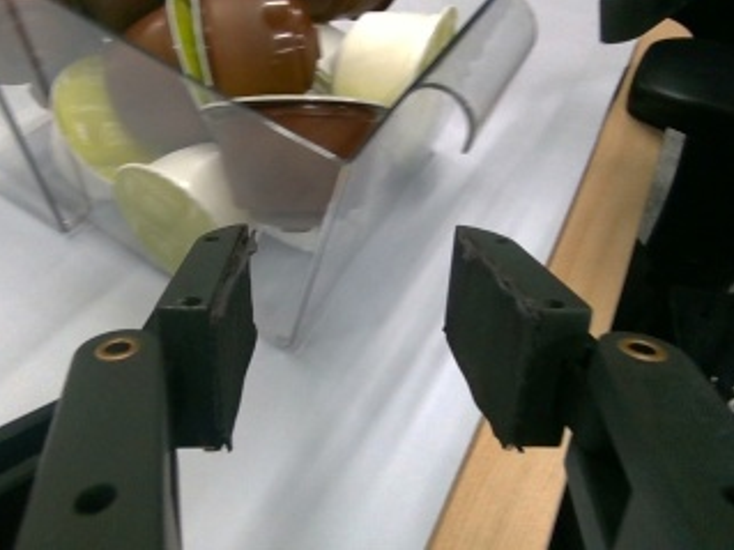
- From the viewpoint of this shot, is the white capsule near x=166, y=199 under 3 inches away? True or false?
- False.
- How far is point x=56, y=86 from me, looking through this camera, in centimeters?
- I'd say 13.2 centimeters.
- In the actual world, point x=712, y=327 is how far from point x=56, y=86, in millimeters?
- Around 329 millimeters, point to point.
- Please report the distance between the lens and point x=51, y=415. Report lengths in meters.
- I'd say 0.068 meters.
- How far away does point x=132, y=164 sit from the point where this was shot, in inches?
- It's 5.6 inches away.
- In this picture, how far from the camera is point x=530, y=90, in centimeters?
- Roughly 30.8 centimeters.
